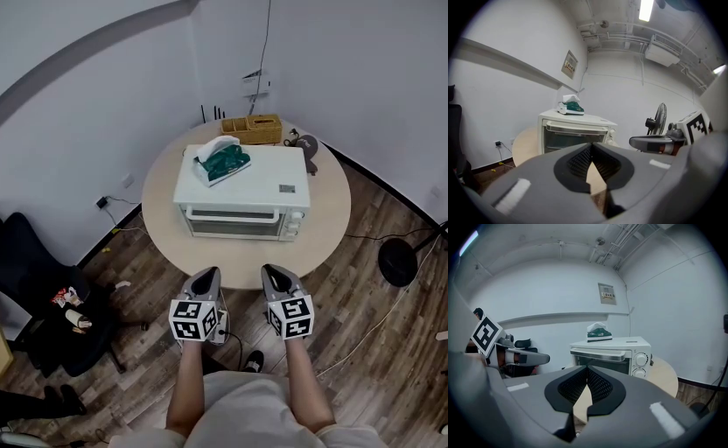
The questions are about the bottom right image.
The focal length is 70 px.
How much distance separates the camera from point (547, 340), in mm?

1107

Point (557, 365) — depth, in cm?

115.0

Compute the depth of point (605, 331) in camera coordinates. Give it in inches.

16.1

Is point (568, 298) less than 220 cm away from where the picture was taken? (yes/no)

yes

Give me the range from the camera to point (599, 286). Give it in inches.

52.8

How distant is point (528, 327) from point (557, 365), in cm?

92.6

